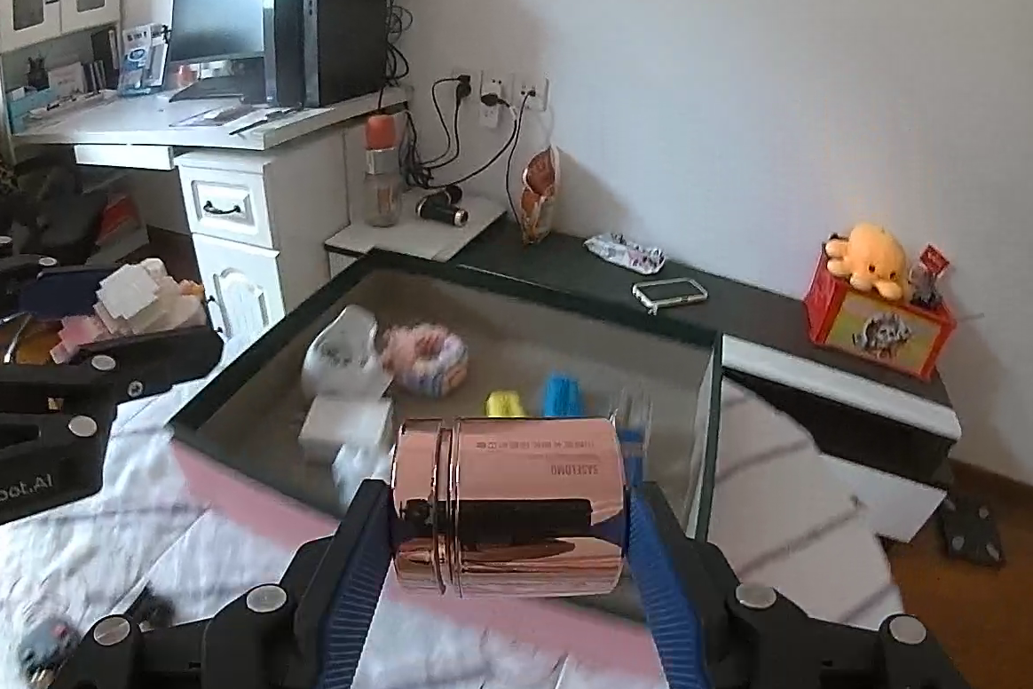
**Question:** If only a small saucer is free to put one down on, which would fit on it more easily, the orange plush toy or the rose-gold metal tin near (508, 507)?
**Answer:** the rose-gold metal tin

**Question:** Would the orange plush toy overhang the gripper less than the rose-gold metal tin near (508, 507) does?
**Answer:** no

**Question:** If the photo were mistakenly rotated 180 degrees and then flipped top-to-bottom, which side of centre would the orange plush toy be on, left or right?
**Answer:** left

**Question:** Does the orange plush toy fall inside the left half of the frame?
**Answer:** no

